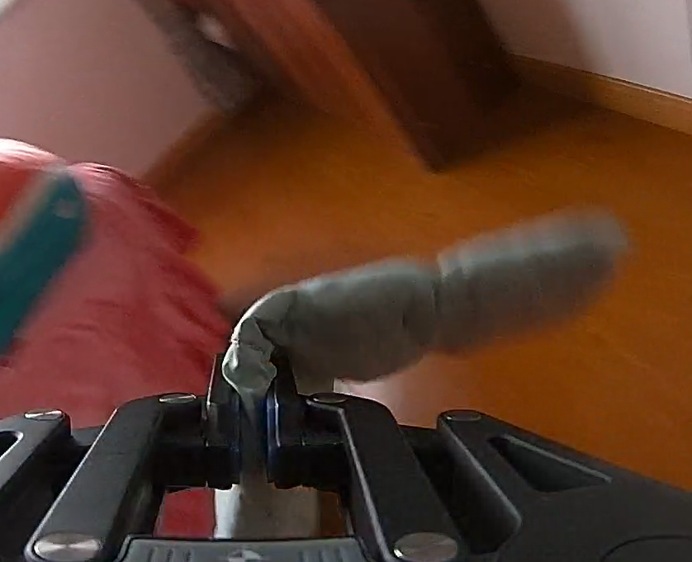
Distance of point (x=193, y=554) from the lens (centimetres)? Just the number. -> 6.0
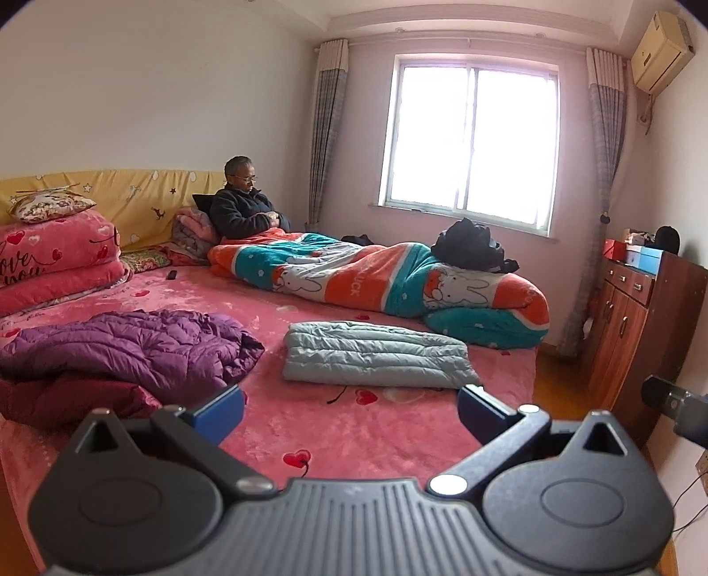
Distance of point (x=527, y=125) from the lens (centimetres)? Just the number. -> 189.5
